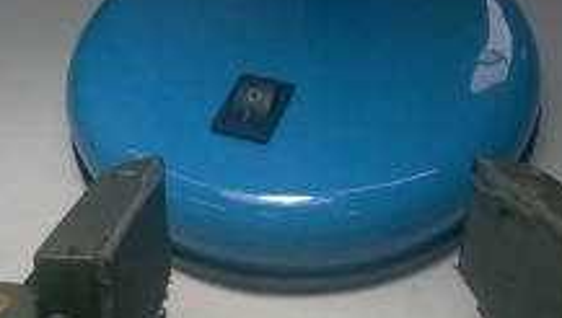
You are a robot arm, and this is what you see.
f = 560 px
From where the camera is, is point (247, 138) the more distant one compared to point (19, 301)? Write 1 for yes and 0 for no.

1

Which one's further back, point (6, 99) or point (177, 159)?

point (6, 99)

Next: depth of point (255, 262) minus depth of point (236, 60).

-2.4cm

